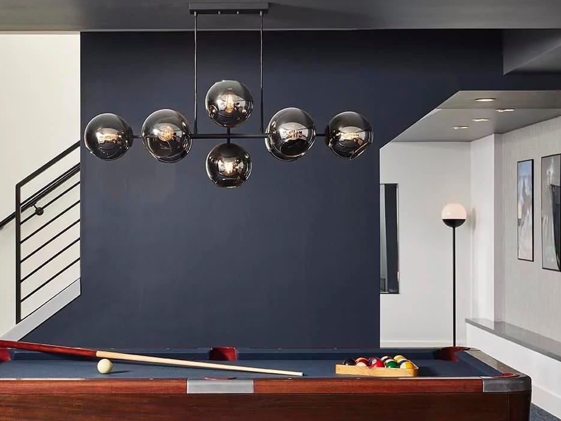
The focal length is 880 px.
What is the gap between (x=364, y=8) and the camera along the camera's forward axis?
12.9 ft

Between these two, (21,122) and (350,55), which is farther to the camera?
(21,122)

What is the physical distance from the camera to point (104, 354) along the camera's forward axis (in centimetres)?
373

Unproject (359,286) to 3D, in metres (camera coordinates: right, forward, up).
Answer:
(0.47, 5.25, -0.45)

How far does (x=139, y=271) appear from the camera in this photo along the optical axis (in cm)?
513

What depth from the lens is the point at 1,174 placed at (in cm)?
656

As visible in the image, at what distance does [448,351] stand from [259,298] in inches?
58.6

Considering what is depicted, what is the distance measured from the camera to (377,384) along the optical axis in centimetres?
311

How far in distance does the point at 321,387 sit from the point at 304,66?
2596 mm

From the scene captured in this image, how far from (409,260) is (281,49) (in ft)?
15.9

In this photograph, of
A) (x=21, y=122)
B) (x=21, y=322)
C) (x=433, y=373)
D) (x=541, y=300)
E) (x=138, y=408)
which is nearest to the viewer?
(x=138, y=408)

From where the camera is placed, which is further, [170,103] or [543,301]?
[543,301]

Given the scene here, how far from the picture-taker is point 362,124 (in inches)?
142

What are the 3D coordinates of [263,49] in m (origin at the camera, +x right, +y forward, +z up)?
(-0.11, 5.20, 0.95)

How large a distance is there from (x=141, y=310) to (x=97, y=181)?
0.80 metres

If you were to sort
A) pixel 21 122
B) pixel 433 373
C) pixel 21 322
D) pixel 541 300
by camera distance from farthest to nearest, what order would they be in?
pixel 541 300 > pixel 21 122 > pixel 21 322 > pixel 433 373

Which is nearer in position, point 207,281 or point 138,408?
point 138,408

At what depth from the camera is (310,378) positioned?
122 inches

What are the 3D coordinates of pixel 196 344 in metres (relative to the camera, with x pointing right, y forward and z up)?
(-0.50, 5.16, -0.80)

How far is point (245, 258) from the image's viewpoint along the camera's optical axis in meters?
5.21

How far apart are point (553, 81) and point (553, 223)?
2274mm

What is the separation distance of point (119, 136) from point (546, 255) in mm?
5059

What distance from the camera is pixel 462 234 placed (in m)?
9.55
